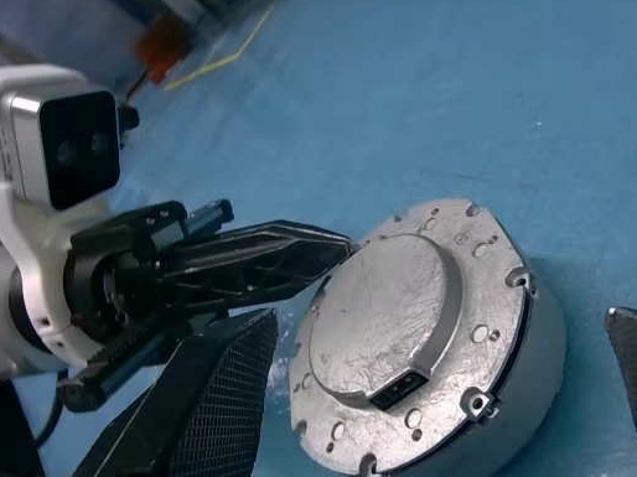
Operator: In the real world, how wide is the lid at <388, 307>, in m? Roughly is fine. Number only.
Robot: 0.09
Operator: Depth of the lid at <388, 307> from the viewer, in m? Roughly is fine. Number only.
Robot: 0.15
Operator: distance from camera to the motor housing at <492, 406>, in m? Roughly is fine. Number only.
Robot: 0.13
